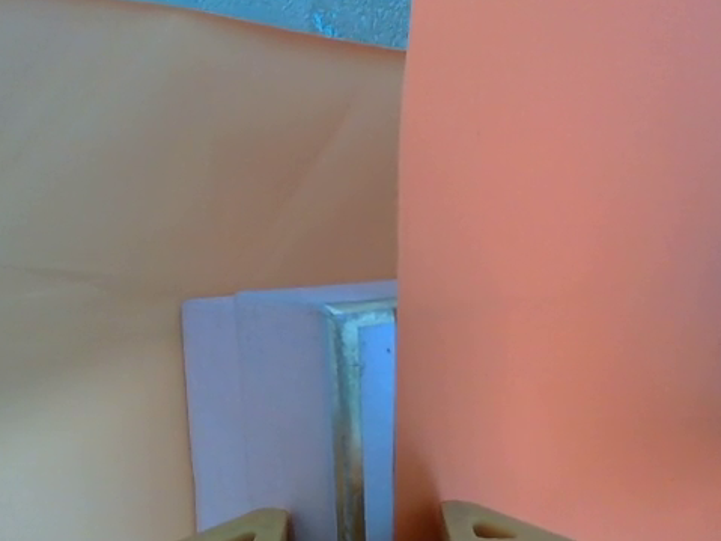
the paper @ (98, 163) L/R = left
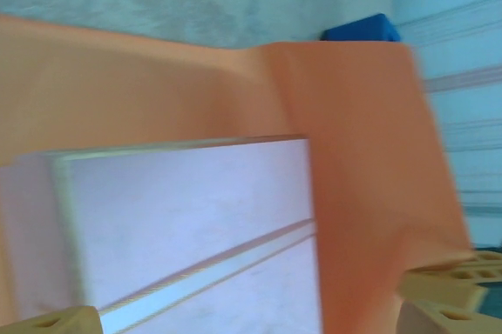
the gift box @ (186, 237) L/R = left
